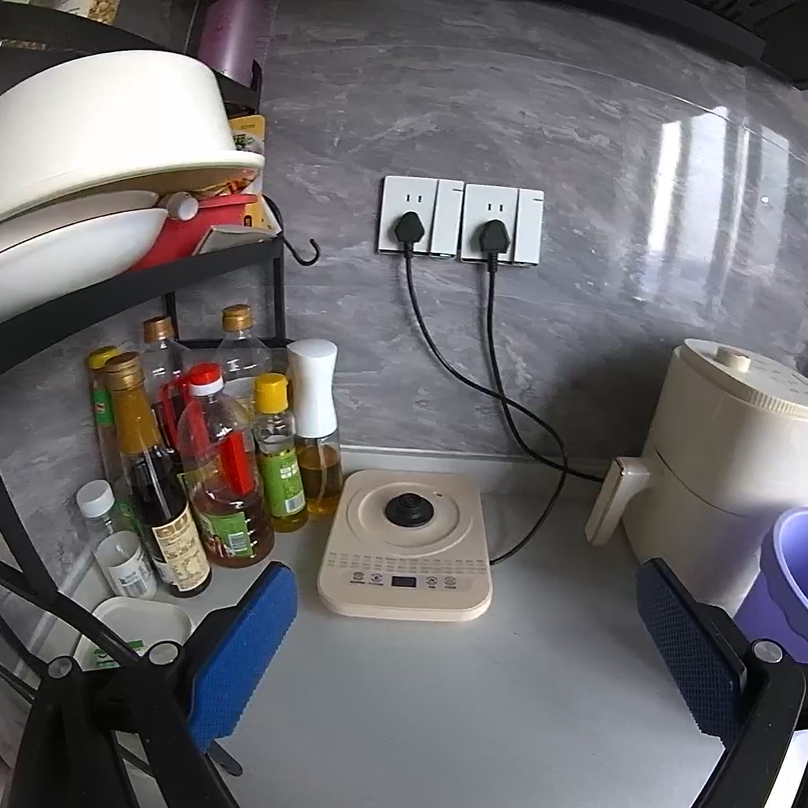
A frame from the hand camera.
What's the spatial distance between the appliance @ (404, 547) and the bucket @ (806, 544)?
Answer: About 42.4 cm.
